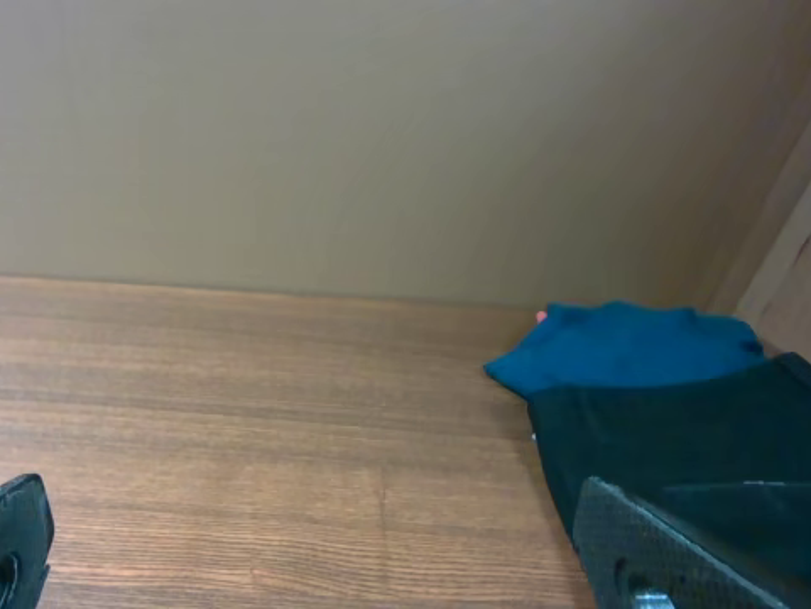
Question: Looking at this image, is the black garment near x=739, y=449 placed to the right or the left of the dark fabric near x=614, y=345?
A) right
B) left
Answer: A

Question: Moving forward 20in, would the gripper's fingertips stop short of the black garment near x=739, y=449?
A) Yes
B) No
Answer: B

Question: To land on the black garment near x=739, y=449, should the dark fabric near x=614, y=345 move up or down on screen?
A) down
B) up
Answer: A

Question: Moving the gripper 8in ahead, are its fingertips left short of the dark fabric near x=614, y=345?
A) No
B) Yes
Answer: B

